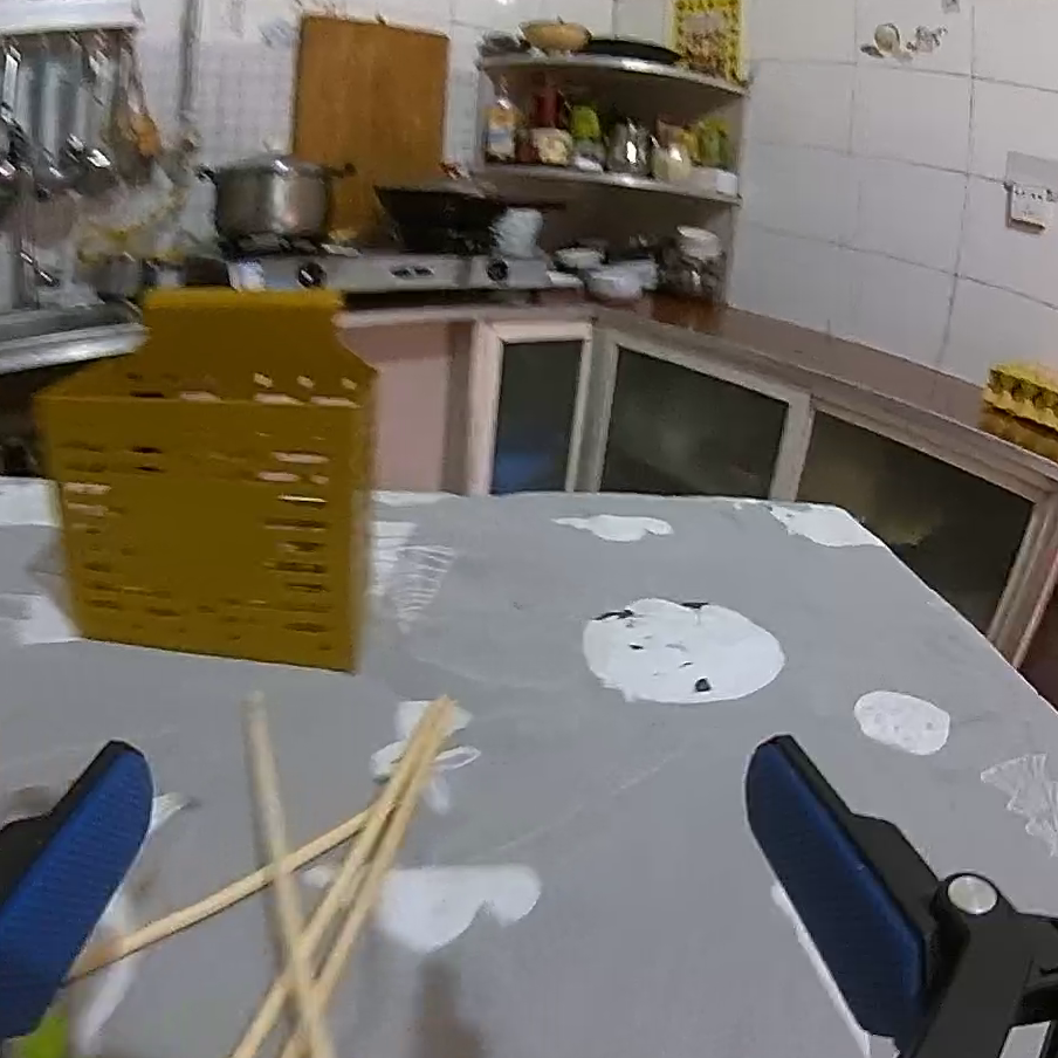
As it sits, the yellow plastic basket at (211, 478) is 6 in tall.
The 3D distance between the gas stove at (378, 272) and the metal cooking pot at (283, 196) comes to 9 in.
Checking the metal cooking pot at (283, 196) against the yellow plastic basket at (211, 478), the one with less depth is the yellow plastic basket.
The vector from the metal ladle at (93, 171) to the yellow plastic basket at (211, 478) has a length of 54 in.
